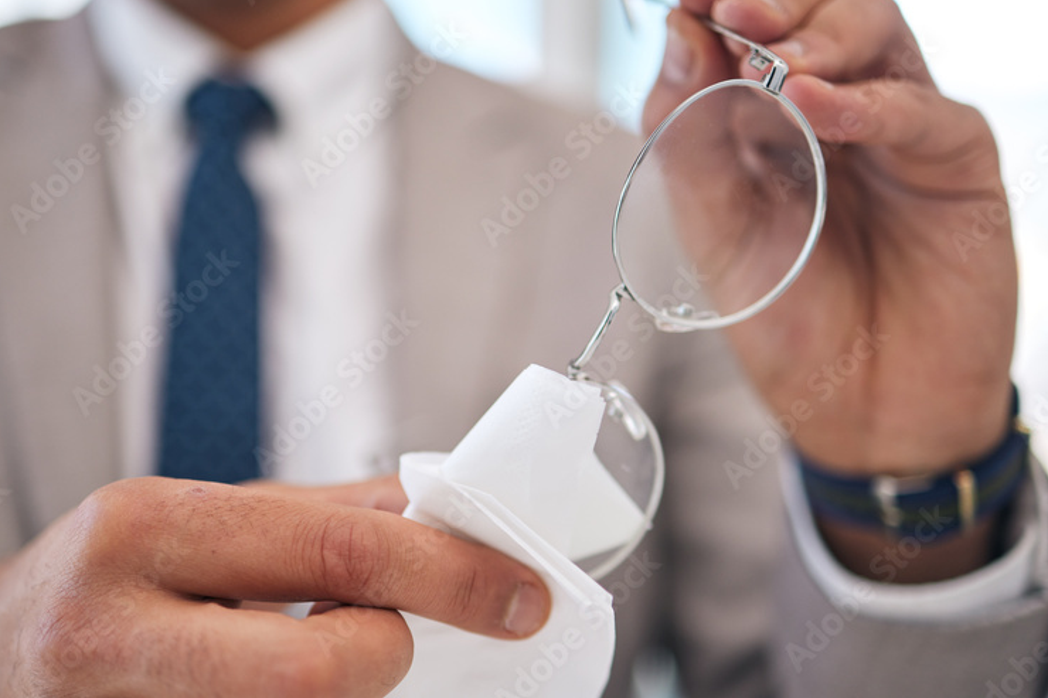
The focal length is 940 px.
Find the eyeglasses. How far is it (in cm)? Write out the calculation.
Position in the image: (701, 241)
Endpoints: (595, 576), (761, 46)
Size in pixels = sqrt((761 - 595)^2 + (576 - 46)^2) = 555 px
Physical size ≈ 12.8 cm
Distance = focal length * physical size / size in pixels = 940 * 12.8 / 555 = 21.7 cm
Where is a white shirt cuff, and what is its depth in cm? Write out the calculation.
Position in the image: (931, 595)
Endpoints: (800, 558), (1047, 564)
Size in pixels = sqrt((1047 - 800)^2 + (564 - 558)^2) = 247 px
Physical size ≈ 6.9 cm
Distance = focal length * physical size / size in pixels = 940 * 6.9 / 247 = 26.3 cm
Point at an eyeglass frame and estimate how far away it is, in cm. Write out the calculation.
Position in the image: (621, 290)
Endpoints: (599, 575), (748, 40)
Size in pixels = sqrt((748 - 599)^2 + (575 - 40)^2) = 555 px
Physical size ≈ 11.5 cm
Distance = focal length * physical size / size in pixels = 940 * 11.5 / 555 = 19.5 cm
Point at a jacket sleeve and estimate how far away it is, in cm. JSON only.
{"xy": [851, 663], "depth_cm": 28.2}
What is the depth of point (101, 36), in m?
0.369
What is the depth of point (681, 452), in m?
0.392
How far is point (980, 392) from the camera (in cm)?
25.5
